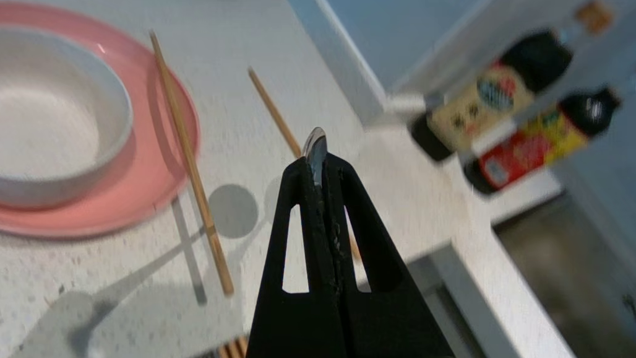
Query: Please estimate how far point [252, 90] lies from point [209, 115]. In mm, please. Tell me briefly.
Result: Close to 76 mm.
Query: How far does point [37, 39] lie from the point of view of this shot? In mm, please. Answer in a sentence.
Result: I'd say 266 mm.
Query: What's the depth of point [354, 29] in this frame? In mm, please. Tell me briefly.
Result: About 569 mm.
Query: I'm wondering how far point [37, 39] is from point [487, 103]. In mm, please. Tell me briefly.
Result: Approximately 462 mm.
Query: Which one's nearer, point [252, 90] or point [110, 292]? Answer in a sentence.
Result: It looks like point [110, 292] is nearer.
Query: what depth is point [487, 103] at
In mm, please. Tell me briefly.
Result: 500 mm from the camera.
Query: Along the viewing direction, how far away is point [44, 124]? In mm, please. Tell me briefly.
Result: Approximately 287 mm.
